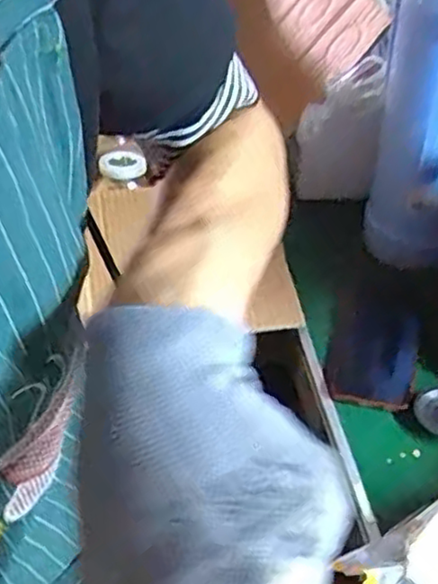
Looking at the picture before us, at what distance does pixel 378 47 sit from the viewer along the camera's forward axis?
0.772 metres

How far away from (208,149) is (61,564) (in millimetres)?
226

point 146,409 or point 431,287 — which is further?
point 431,287

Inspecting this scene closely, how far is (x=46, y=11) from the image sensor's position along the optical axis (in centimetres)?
23.6

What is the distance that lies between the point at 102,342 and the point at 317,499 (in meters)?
0.089

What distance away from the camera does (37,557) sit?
1.097 ft

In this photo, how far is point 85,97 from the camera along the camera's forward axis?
10.84 inches

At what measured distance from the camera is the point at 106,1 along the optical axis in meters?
0.264

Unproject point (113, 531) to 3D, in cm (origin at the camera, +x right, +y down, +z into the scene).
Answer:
(-3.4, 7.6, 21.1)

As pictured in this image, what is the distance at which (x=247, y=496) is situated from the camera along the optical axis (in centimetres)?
19.6

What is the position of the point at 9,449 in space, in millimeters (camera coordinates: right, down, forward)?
(-87, 66, 279)

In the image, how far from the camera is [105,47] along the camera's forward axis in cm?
26.7

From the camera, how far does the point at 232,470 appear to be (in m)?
0.202

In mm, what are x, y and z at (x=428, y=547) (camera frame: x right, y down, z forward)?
(151, 185, 475)

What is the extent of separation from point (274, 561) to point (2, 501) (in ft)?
0.518

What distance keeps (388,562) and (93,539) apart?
0.314 m

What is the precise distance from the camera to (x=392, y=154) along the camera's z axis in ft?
2.506

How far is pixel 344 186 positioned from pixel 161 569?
2.370 feet

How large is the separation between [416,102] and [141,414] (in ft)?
1.836

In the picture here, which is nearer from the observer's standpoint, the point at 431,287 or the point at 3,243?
the point at 3,243

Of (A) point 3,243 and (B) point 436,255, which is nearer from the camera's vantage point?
(A) point 3,243
